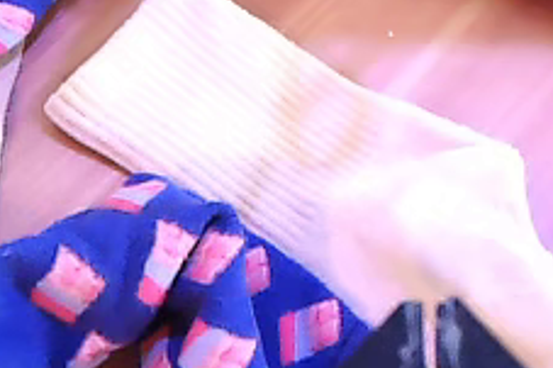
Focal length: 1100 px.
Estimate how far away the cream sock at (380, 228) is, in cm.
35.4
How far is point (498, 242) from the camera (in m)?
0.32
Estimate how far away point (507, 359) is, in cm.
11.3
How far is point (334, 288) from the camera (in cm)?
34.2
